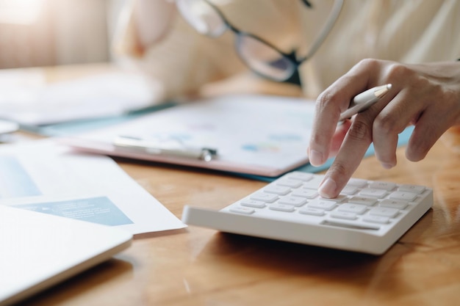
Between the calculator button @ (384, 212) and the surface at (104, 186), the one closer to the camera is the calculator button @ (384, 212).
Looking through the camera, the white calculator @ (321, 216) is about 58.4 cm away.
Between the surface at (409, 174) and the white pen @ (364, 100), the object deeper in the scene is the surface at (409, 174).
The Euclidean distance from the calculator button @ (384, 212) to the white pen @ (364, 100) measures 9.3 cm.
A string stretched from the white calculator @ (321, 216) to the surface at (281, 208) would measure 2.9 cm.
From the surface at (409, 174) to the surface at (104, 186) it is 24.7 cm.
